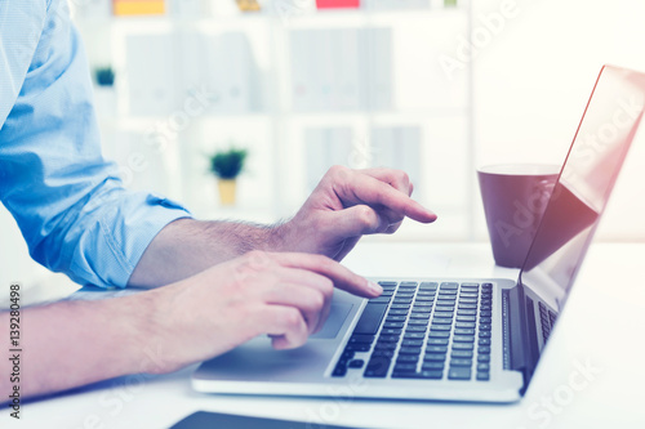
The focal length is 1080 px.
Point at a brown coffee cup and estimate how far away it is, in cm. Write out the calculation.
Location: (515, 206)
Endpoints: (503, 266), (523, 164)
Size in pixels = √((523 − 503)² + (266 − 164)²) = 104 px
True size ≈ 10.6 cm
Depth = focal length × true size ÷ size in pixels = 1080 × 10.6 ÷ 104 = 110.1 cm
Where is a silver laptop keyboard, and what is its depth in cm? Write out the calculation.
Location: (422, 333)
Endpoints: (345, 348), (490, 320)
Size in pixels = √((490 − 345)² + (348 − 320)²) = 148 px
True size ≈ 11.2 cm
Depth = focal length × true size ÷ size in pixels = 1080 × 11.2 ÷ 148 = 81.7 cm
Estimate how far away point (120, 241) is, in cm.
105.8
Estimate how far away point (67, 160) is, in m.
1.128
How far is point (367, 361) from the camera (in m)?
0.761
